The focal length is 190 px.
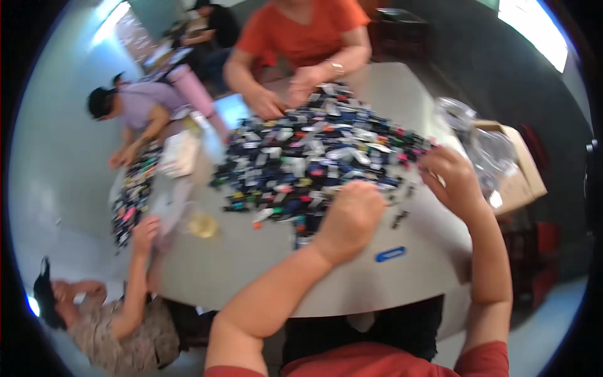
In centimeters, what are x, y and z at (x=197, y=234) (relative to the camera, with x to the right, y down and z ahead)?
(-24.3, 9.9, 37.8)

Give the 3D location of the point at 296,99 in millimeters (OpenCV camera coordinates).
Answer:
(-25, -236, 461)

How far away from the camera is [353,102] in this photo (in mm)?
449

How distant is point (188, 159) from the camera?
1.594ft

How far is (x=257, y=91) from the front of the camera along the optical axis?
50.7cm

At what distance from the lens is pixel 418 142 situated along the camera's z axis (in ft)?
1.21

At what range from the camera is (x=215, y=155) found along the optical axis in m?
0.65

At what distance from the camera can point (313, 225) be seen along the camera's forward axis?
13.76 inches

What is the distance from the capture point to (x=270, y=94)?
0.50 m

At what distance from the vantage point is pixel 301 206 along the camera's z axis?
0.36m

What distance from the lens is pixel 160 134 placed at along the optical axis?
0.64m
